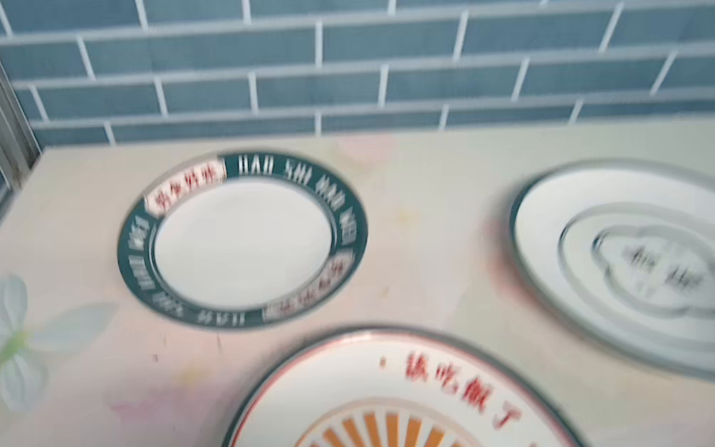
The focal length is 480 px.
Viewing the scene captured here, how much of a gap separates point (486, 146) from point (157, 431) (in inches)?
13.85

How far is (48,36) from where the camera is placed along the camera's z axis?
1.320 ft

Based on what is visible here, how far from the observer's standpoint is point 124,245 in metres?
0.328

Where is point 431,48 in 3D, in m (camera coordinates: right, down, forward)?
(0.061, -0.145, 0.460)

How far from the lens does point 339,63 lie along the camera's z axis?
1.496 feet

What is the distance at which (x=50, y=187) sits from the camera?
0.393m

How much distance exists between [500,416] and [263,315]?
14.4 cm

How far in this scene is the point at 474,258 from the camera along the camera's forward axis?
35.9 centimetres

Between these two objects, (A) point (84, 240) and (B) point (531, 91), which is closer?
(A) point (84, 240)

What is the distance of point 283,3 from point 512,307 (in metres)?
0.292

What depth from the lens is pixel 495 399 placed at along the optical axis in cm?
27.3

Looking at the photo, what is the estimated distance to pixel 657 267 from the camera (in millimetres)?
356

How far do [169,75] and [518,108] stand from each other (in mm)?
341

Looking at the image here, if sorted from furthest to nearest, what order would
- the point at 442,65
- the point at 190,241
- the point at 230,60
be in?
the point at 442,65 → the point at 230,60 → the point at 190,241

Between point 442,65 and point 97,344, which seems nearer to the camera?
point 97,344

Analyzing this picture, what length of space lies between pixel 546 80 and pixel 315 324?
32.8cm

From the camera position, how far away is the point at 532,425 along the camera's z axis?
263 mm

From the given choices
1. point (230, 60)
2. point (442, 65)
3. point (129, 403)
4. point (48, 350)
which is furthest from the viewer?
point (442, 65)

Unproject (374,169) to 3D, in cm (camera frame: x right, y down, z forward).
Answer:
(1.0, -4.2, 42.8)

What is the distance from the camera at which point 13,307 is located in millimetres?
297

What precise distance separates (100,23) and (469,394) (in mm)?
409

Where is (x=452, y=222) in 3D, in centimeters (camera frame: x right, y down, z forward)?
(6.8, 0.1, 38.5)

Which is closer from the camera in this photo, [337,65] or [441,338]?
[441,338]
